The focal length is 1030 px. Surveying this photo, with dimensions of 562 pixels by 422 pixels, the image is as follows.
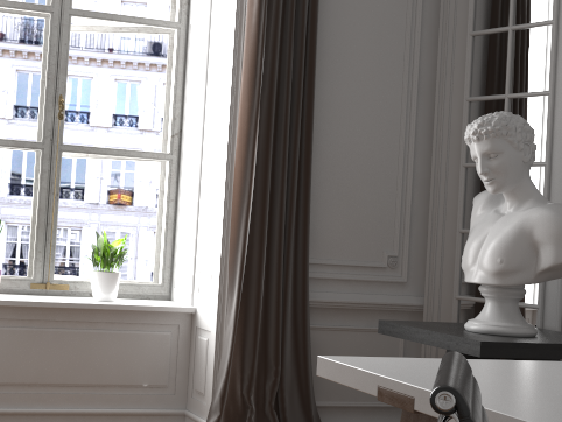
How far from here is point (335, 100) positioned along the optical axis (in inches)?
210

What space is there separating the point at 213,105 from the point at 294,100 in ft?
1.47

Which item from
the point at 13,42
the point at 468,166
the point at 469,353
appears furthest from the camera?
the point at 13,42

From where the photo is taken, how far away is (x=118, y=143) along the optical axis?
8423 millimetres

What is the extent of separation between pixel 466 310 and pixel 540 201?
3.56ft

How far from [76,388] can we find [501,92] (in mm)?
2574

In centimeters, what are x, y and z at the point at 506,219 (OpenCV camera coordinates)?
(91, 3, 435)

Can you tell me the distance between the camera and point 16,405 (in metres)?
5.02

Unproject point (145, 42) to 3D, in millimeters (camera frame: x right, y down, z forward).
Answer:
(-1127, -1403, 8483)

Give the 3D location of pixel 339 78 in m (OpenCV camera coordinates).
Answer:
(0.30, -0.68, 5.36)

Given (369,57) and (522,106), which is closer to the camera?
(522,106)

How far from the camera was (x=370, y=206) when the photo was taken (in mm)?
5434

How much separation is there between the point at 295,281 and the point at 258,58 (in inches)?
43.7

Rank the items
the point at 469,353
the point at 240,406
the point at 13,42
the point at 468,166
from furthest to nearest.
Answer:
the point at 13,42 → the point at 468,166 → the point at 240,406 → the point at 469,353

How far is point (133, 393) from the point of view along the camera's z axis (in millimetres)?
5274

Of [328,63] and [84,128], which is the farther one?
[84,128]

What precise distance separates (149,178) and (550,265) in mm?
4832

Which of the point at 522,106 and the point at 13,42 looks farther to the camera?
the point at 13,42

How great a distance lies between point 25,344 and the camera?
503cm

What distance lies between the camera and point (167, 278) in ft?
18.6

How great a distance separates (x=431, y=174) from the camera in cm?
547

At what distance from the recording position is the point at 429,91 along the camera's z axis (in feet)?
18.3

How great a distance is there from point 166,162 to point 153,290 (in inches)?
29.1
